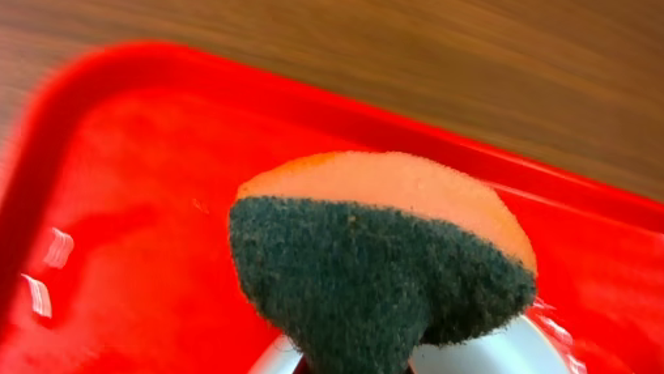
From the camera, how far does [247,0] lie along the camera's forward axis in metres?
0.225

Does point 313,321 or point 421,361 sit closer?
point 313,321

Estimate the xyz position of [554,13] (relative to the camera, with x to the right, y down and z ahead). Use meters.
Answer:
(0.163, -0.127, 0.305)

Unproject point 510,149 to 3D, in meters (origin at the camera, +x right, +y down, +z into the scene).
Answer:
(0.109, -0.023, 0.253)

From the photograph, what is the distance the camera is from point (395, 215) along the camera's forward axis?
2.69 inches

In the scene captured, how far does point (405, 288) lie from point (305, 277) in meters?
0.017

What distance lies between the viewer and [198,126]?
194 millimetres

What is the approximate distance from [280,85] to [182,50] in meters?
0.044

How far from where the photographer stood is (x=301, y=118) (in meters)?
0.208

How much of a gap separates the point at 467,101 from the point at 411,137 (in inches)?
2.29

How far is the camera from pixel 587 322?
0.230 m

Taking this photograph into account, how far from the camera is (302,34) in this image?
9.05 inches

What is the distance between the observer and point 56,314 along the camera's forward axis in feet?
0.514

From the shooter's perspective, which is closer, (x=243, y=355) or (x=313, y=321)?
(x=313, y=321)

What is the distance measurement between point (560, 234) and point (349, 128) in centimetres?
14.1

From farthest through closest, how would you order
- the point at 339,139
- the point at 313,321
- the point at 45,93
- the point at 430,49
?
1. the point at 430,49
2. the point at 339,139
3. the point at 45,93
4. the point at 313,321

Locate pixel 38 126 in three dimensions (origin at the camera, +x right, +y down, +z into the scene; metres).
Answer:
(-0.111, -0.023, 0.166)

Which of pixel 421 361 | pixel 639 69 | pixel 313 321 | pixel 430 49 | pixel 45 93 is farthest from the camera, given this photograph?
pixel 639 69

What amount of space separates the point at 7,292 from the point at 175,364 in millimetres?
63

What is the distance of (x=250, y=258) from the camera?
0.238 ft

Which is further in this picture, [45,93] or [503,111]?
[503,111]

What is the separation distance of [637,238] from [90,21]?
0.330m

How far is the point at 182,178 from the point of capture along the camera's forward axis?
185 millimetres
